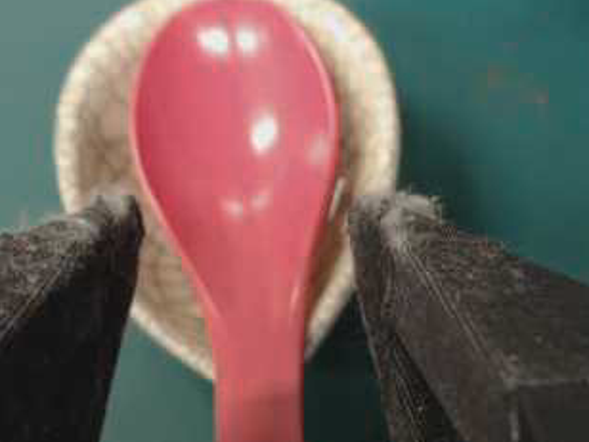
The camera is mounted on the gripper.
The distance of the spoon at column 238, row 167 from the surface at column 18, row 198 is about 5 cm.
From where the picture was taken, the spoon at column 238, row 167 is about 22 cm away.
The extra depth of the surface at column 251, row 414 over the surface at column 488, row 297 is 7 cm.
